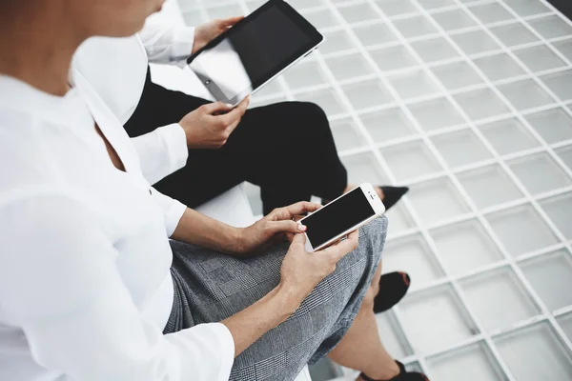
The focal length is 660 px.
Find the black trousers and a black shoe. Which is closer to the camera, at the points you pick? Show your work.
Black trousers: pixel (249, 150), depth: about 124.2 cm
Black shoe: pixel (391, 290), depth: about 138.8 cm
Comparison: 124.2 < 138.8
Answer: black trousers
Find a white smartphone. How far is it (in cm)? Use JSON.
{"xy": [342, 216], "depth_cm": 108.1}
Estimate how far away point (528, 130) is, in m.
1.717
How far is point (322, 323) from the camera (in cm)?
100.3
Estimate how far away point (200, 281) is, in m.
1.008
